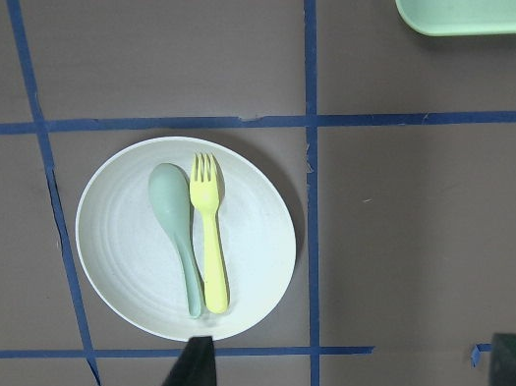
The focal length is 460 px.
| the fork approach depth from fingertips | 10.5 inches |
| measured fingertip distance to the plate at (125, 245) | 13.3 inches |
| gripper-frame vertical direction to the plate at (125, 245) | Down |
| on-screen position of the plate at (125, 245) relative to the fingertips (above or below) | Above |
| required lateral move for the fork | Left |
